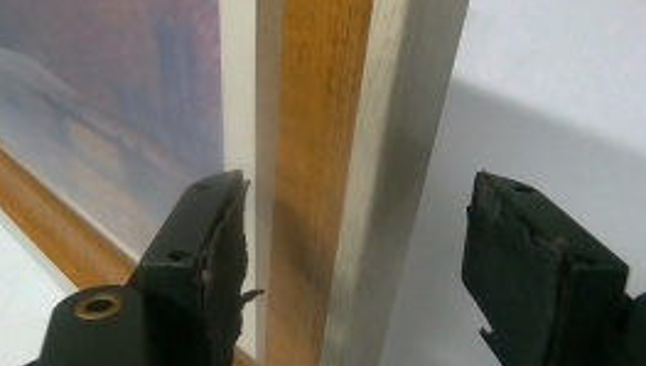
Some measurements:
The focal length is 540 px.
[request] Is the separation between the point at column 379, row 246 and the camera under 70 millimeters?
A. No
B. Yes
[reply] A.
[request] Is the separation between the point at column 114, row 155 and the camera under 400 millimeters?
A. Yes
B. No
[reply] A.
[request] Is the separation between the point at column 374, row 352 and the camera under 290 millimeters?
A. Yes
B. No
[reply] A.
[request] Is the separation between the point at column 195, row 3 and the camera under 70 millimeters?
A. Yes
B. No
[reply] B.
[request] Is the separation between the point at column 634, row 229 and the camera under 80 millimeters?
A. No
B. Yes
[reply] A.
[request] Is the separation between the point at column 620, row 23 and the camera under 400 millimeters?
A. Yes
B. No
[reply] A.
